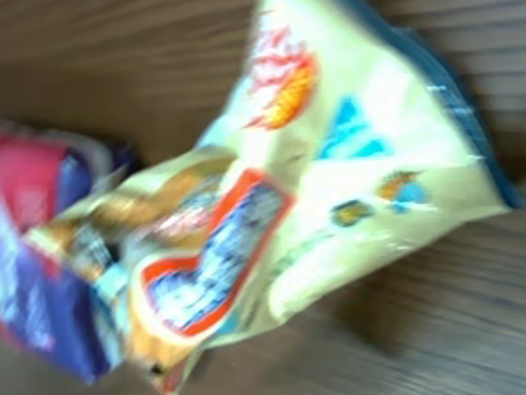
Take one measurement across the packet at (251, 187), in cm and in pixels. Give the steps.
Actual span ≈ 18.2 cm
Edge pixels: (105, 302), (428, 51)
Span in pixels = √((428 - 105)² + (302 - 51)²) = 409 px
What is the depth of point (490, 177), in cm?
22.0
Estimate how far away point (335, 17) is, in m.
0.203
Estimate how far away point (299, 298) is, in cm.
28.0
